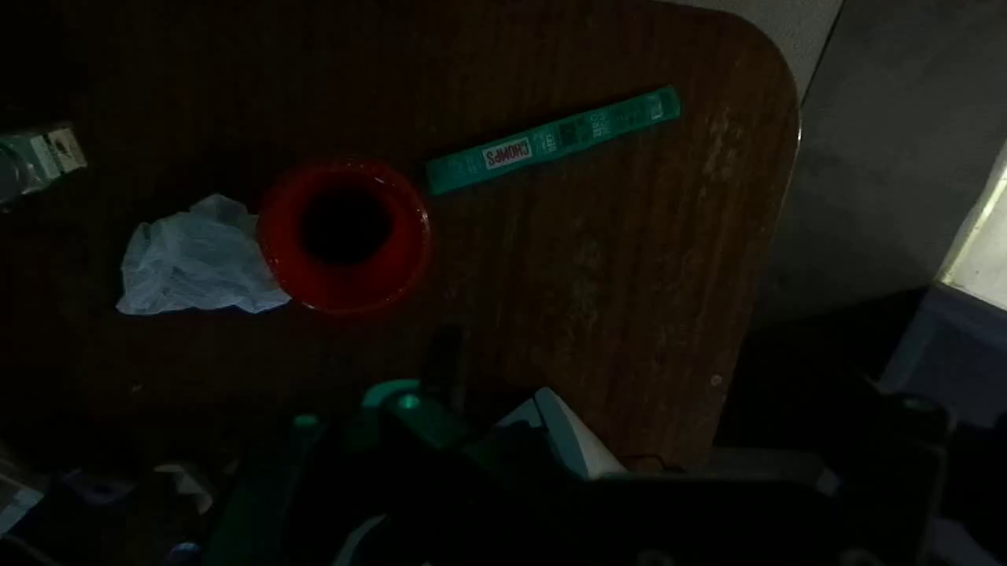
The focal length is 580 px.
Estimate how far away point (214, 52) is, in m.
0.47
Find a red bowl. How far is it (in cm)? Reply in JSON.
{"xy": [343, 235], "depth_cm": 55.7}
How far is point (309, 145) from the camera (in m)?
0.52
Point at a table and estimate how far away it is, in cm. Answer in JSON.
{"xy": [630, 259], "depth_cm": 63.9}
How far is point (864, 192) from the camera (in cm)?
160.4
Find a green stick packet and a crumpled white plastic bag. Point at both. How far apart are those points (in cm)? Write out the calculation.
Green stick packet: at (555, 139), depth ≈ 55.3 cm
Crumpled white plastic bag: at (197, 259), depth ≈ 52.1 cm
Offset in the image plane ≈ 34.6 cm
Depth offset = 55.3 − 52.1 = 3.2 cm
Distance = √(offset in the image plane² + depth offset²) = √(34.6² + 3.2²) = 34.7 cm
